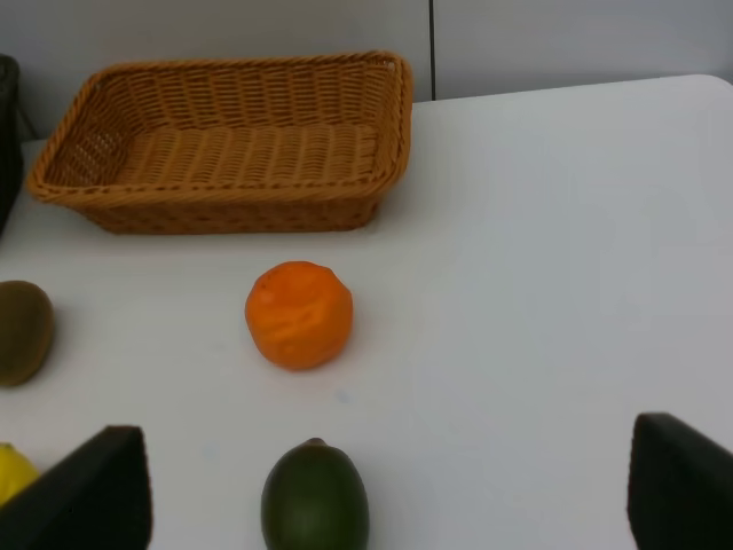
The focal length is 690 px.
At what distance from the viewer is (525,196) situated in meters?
0.564

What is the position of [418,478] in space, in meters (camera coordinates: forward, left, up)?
(0.404, -0.032, -0.116)

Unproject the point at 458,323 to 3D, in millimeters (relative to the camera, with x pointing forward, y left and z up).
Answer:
(480, -66, -31)

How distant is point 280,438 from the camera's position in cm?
43.1

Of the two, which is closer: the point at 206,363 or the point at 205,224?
the point at 206,363

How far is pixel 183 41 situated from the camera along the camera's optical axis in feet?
2.195

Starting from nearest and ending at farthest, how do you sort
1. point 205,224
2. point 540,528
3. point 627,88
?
1. point 540,528
2. point 205,224
3. point 627,88

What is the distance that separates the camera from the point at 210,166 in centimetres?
63.2

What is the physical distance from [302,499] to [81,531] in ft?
0.848

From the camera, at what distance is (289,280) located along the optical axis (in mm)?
443

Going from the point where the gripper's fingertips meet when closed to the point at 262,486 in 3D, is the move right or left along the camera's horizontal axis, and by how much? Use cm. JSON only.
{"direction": "left", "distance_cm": 6.5}

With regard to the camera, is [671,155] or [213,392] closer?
[213,392]

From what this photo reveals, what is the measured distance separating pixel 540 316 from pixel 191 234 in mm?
286

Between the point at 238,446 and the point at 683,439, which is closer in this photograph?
the point at 683,439

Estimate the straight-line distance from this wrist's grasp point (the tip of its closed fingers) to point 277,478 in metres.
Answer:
0.257

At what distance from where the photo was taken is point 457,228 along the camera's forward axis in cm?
54.6

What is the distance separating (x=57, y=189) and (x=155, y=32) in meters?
0.225

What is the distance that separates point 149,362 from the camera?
482 millimetres

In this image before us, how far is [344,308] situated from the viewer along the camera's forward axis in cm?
44.1

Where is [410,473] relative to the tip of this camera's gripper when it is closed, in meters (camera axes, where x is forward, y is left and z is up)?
(0.286, -0.022, -0.083)

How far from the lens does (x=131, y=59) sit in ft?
2.245

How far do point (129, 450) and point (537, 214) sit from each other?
47.7 centimetres

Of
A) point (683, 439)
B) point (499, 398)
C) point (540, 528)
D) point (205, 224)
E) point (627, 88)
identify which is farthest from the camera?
point (627, 88)

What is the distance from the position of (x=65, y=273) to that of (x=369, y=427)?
287mm

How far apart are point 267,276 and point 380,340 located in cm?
9.0

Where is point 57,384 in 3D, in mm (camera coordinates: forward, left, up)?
(477, 210, -72)

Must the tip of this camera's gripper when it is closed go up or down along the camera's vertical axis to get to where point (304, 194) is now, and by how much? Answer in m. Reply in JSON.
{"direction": "up", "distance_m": 0.092}
